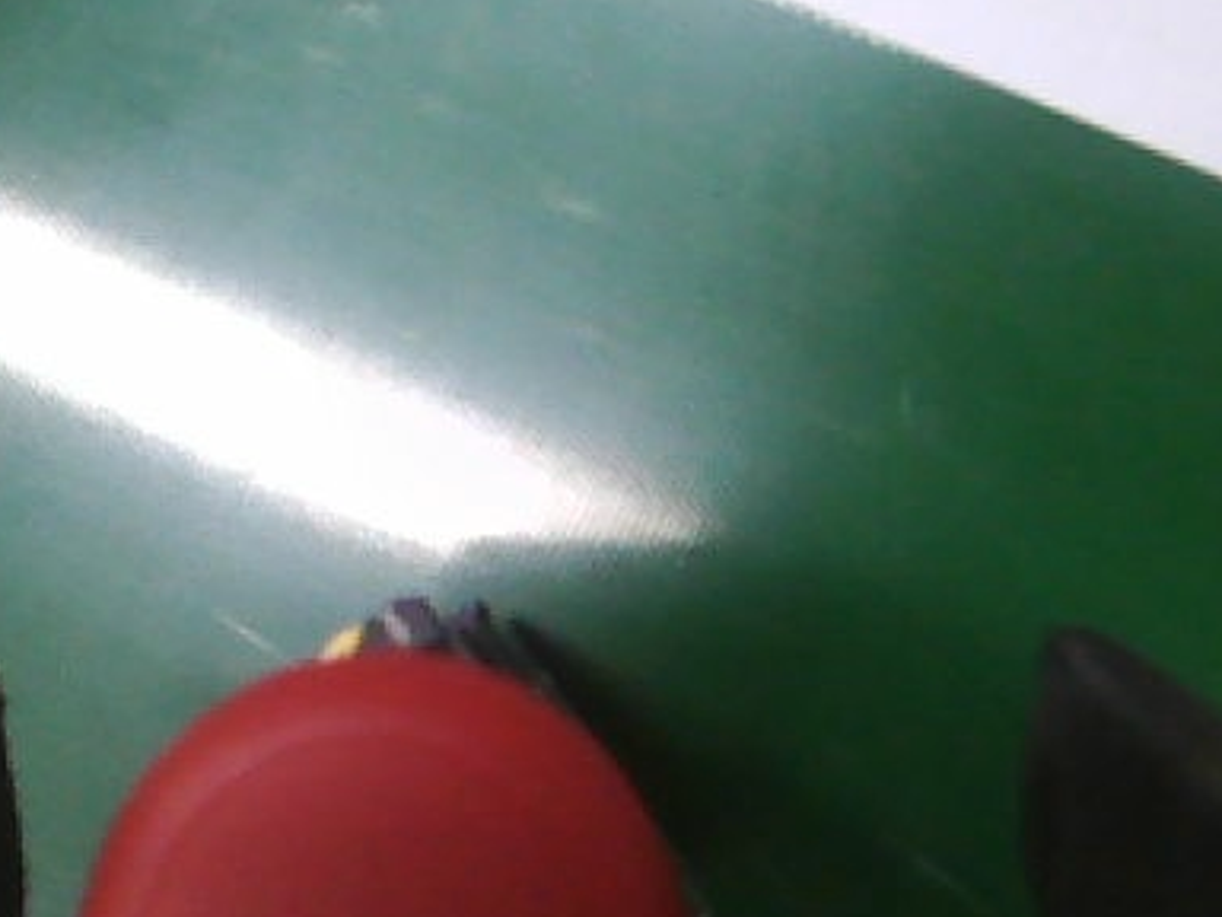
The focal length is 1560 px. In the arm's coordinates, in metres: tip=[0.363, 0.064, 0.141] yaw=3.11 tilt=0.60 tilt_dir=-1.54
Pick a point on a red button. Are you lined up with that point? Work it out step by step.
Red button: at (383, 912)
Where the gripper would land if lowered vertically: (545, 772)
Gap right in the image ≈ -0.010 m
Gap up in the image ≈ -0.007 m
Image right, in the arm's axes = (cos(yaw), sin(yaw)) = (cos(3.11), sin(3.11)) = (-1.000, 0.032)
Image up, in the arm's axes = (-sin(yaw), cos(yaw)) = (-0.032, -1.000)
Move = gap right · image right + gap up · image up = -0.010 · (-1.000, 0.032) + (-0.007) · (-0.032, -1.000) = (0.010, 0.007) m
Goal = tip + move = (0.363, 0.064) + (0.010, 0.007) = (0.373, 0.071) m
Length of the move = √(0.010² + 0.007²) = 0.012 m
Lined up (within 0.02 m)? 0.012 < 0.02, so yes
